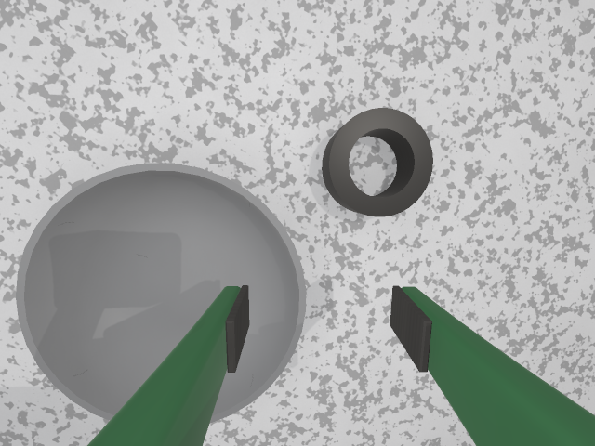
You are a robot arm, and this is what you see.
Operator: What's the range from the camera to the spot at pixel (x=230, y=228)? [cm] Round it. Reply in plain English.
Robot: Looking through the camera, the spot at pixel (x=230, y=228) is about 14 centimeters away.
Operator: Who is nearer to the camera, the spot at pixel (x=159, y=343) or the spot at pixel (x=59, y=295)? Reply in plain English.
Robot: Comparing the spot at pixel (x=159, y=343) and the spot at pixel (x=59, y=295), the smaller distance from the camera belongs to the spot at pixel (x=59, y=295).
Operator: Estimate how far from the lens the spot at pixel (x=5, y=51) is. [cm] Round it. Reply in plain English.
Robot: The spot at pixel (x=5, y=51) lies at roughly 13 centimeters from the camera.
Operator: what is distance of the bowl @ (x=154, y=282) to the camera
[cm] Round it. Reply in plain English.
Robot: Seen from the camera, the bowl @ (x=154, y=282) lies at a depth of 14 centimeters.
Operator: What is the direct line distance between the bowl @ (x=154, y=282) and the spot at pixel (x=159, y=343)? [cm] Round it. Reply in plain English.
Robot: As the crow flies, the bowl @ (x=154, y=282) to the spot at pixel (x=159, y=343) is 3 centimeters.
Operator: What's the camera depth reading for the spot at pixel (x=236, y=124)? [cm] Round it. Reply in plain English.
Robot: The depth of the spot at pixel (x=236, y=124) is 14 centimeters.
Operator: does the camera sit more than 8 centimeters from the spot at pixel (x=469, y=86)
Robot: Yes
Operator: How far from the camera would you say the spot at pixel (x=199, y=299) is? [cm] Round it. Reply in plain English.
Robot: The spot at pixel (x=199, y=299) has a depth from the camera of 15 centimeters.
